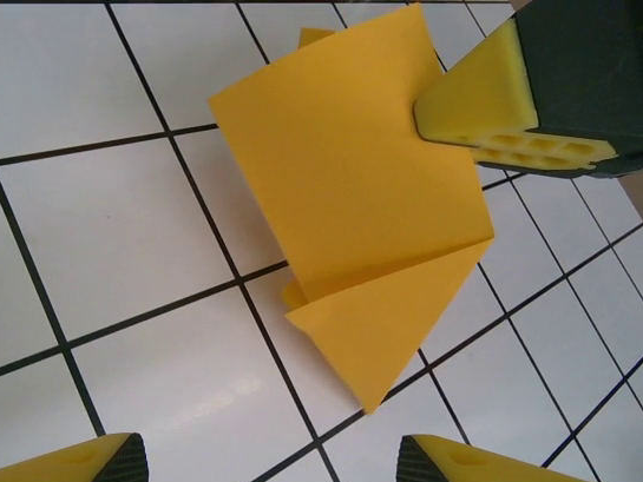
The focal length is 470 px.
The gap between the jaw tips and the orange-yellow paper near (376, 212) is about 110mm.
